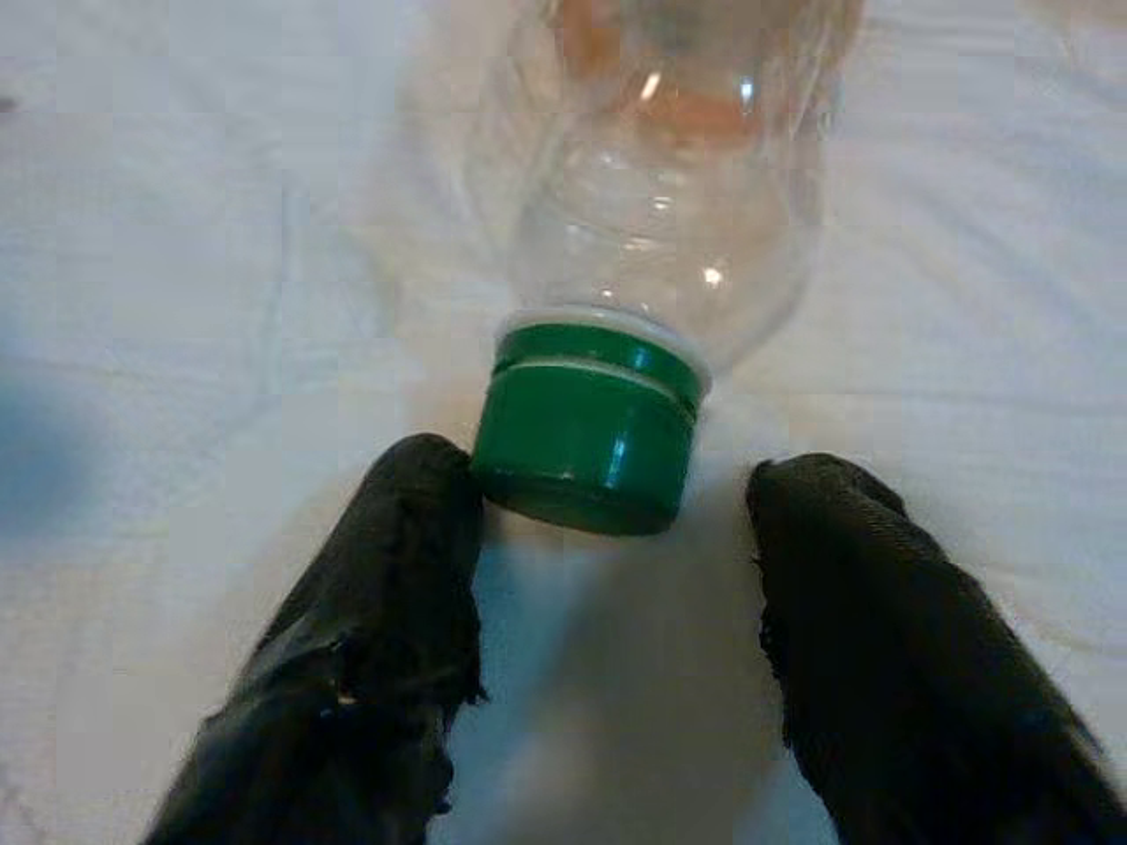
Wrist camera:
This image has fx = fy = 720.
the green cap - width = 30 mm.
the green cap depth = 92 mm.
